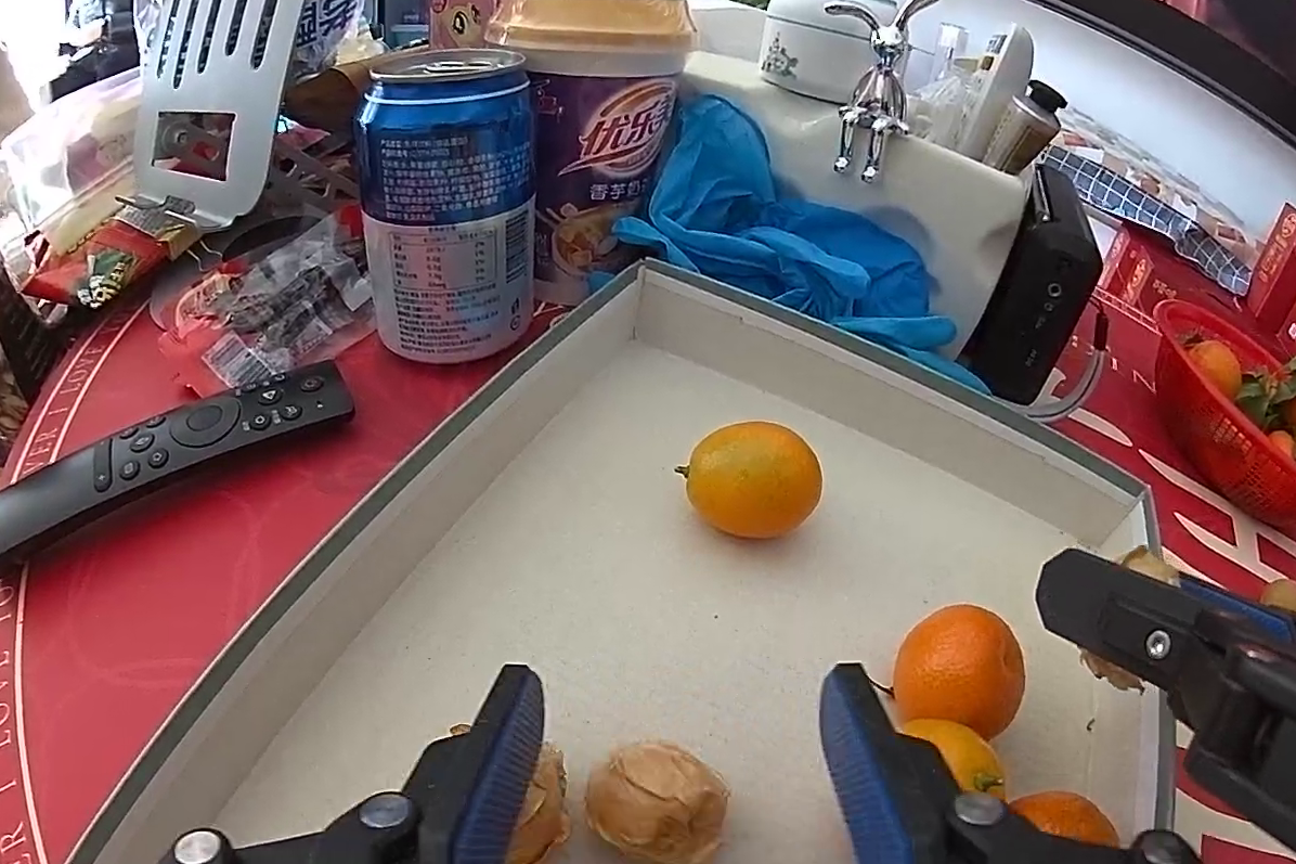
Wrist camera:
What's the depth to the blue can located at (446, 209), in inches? 7.4 inches
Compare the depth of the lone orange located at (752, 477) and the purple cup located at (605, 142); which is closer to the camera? The lone orange
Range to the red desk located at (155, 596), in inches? 6.1 inches
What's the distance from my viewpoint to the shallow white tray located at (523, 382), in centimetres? 18.8 centimetres
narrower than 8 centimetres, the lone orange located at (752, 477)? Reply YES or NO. YES
